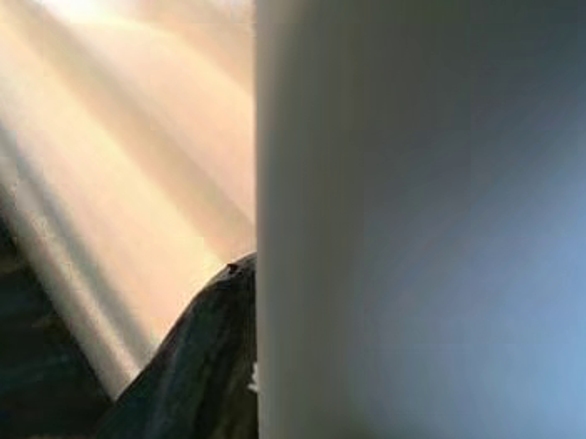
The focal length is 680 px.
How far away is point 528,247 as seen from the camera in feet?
0.174

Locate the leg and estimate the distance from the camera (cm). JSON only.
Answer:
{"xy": [531, 144], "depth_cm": 4.9}

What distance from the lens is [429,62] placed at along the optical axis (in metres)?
0.050

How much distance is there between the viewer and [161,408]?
63mm

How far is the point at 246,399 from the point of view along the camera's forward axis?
0.065 m

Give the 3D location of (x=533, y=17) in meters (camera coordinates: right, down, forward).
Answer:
(0.017, -0.014, 0.045)

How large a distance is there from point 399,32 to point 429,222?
1.6 cm

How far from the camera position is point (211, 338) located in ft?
0.226

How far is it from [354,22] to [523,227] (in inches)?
0.83

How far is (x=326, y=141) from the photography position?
0.189 feet

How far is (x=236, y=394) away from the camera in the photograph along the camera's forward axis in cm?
6.5

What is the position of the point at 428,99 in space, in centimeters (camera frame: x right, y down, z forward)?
(1.0, -0.9, 5.1)

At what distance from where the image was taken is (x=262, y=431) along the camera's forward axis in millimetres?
65

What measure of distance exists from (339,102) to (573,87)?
1.9cm
